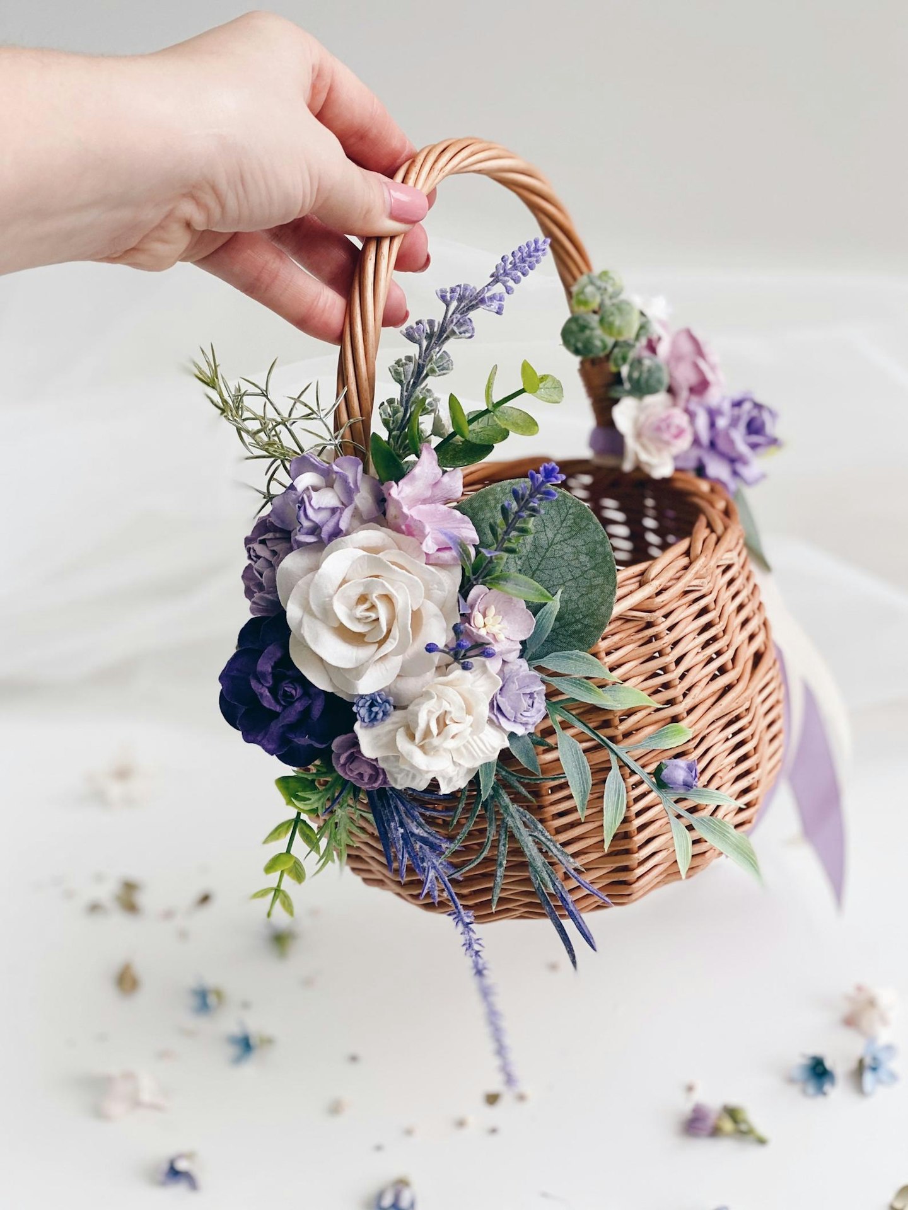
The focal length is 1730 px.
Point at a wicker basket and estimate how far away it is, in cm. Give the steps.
Position in the image: (647, 629)
Opposite edges: (471, 139), (695, 871)
Size in pixels = √((695 - 471)² + (871 - 139)²) = 766 px
Real size ≈ 22.3 cm
Depth = focal length · real size / size in pixels = 1730 · 22.3 / 766 = 50.4 cm
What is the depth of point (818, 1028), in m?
0.591
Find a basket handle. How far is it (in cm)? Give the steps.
Position in the image: (388, 256)
Opposite edges: (337, 430), (526, 161)
Size in pixels = √((526 - 337)² + (430 - 161)²) = 329 px
Real size ≈ 9.6 cm
Depth = focal length · real size / size in pixels = 1730 · 9.6 / 329 = 50.5 cm
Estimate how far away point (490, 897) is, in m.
0.492
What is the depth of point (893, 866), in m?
0.665
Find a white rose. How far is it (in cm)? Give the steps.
Position in the image: (367, 612)
Opposite edges: (277, 590), (449, 632)
Size in pixels = √((449 - 277)² + (632 - 590)²) = 177 px
Real size ≈ 4.4 cm
Depth = focal length · real size / size in pixels = 1730 · 4.4 / 177 = 43.0 cm
